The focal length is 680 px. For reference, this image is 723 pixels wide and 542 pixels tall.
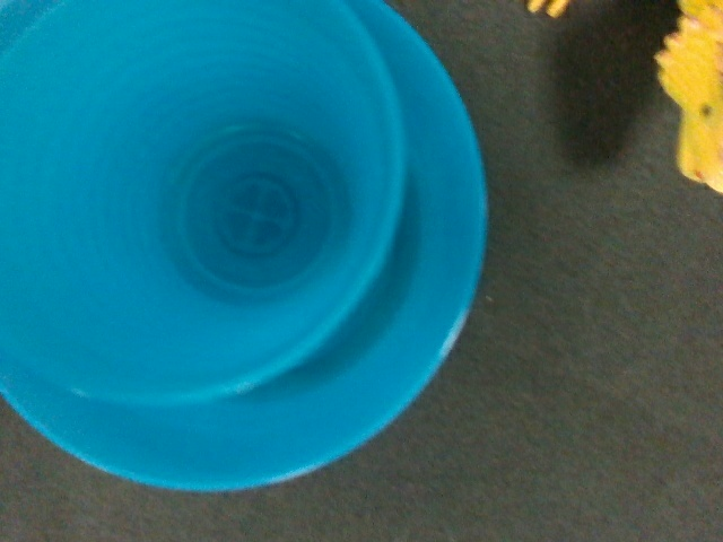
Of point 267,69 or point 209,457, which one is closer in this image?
point 209,457

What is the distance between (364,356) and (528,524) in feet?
0.23

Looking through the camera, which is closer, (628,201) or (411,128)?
(411,128)

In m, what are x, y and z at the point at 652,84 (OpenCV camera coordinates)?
(0.081, -0.053, 0.195)

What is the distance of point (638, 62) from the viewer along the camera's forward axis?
19.5cm

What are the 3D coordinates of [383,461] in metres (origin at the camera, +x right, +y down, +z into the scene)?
(0.006, 0.054, 0.196)

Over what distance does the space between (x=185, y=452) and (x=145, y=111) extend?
8.7 centimetres

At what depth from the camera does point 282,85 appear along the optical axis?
18.6 centimetres

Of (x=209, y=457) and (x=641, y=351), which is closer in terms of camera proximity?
(x=209, y=457)

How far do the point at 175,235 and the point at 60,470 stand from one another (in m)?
0.08

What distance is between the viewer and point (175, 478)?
152 mm

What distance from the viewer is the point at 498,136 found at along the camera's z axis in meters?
0.20

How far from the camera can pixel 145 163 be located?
185 mm

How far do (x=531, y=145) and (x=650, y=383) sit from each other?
0.07m

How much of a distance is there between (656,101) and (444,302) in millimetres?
92

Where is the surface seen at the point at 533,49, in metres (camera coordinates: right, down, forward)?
(0.048, -0.063, 0.195)

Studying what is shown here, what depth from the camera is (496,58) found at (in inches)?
7.71

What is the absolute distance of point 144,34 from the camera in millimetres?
168

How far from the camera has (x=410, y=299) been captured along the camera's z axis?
17.4cm

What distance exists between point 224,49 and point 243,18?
1.1 centimetres

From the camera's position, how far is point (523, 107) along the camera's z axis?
196 mm
